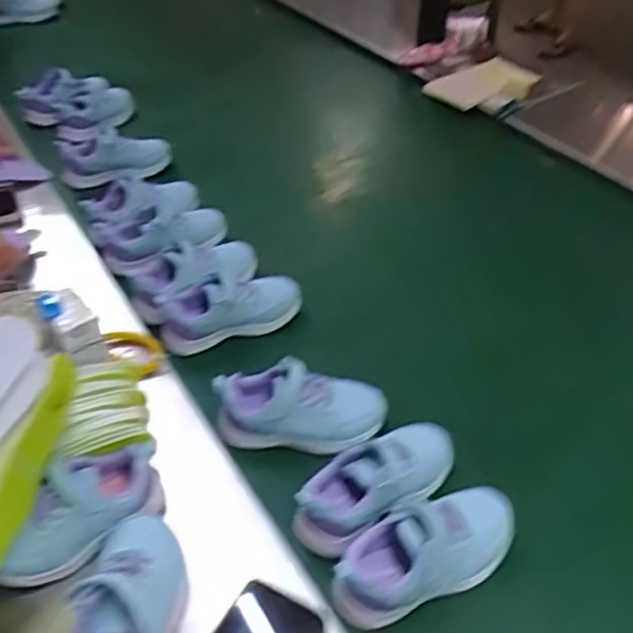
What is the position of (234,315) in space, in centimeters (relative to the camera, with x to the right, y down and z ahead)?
(-9.9, -0.2, 79.4)

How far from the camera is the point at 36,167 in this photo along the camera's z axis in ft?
3.54

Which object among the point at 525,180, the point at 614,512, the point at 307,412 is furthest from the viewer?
the point at 525,180

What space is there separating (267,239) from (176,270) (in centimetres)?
44.0

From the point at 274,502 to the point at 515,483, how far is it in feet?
0.91

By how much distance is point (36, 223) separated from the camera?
974mm

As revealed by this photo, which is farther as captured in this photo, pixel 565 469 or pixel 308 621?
pixel 565 469

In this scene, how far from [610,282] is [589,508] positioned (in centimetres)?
74.1

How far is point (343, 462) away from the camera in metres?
0.62

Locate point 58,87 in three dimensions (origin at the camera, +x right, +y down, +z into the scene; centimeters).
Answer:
(-47.9, -42.5, 123.1)

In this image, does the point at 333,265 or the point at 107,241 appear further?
the point at 333,265

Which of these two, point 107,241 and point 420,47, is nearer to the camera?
point 107,241

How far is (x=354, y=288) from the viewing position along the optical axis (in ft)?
5.13

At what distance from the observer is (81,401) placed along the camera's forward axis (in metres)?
0.62

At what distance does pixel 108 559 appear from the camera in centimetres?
51.9

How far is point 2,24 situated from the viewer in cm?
161.4

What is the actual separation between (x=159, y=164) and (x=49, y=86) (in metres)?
0.33

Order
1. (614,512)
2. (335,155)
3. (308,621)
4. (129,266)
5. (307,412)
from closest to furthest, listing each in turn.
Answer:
(308,621) < (307,412) < (614,512) < (129,266) < (335,155)

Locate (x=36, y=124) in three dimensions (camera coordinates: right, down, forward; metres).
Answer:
(-0.533, -0.367, 1.263)

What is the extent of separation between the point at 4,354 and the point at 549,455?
0.58m

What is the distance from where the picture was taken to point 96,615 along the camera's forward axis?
484mm

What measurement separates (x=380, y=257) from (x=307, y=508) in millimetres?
1050

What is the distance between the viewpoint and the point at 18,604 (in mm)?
591
